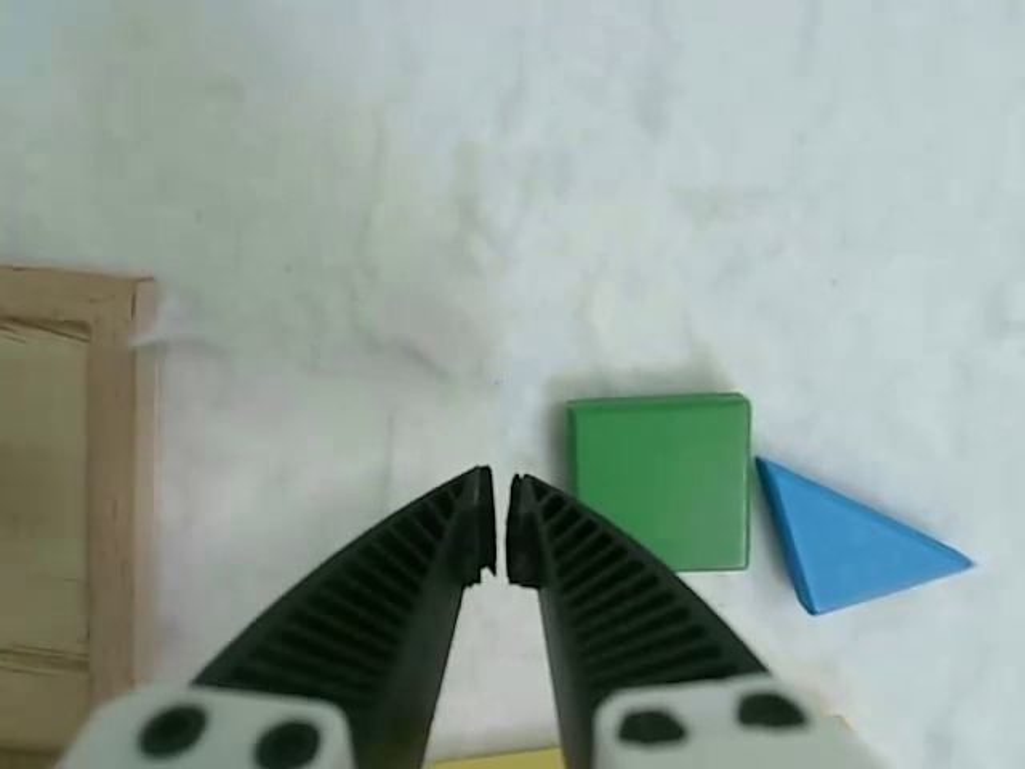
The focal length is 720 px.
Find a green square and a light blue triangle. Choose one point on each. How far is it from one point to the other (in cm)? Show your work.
Green square: pixel (660, 483), depth: about 14.3 cm
Light blue triangle: pixel (849, 537), depth: about 14.8 cm
Difference in the image plane: about 4.1 cm
Depth difference = 14.8 - 14.3 = 0.5 cm
Distance = sqrt(difference in the image plane^2 + depth difference^2) = sqrt(4.1^2 + 0.5^2) = 4.1 cm
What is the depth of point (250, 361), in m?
0.15
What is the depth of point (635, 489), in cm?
14.3
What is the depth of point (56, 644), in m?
0.16
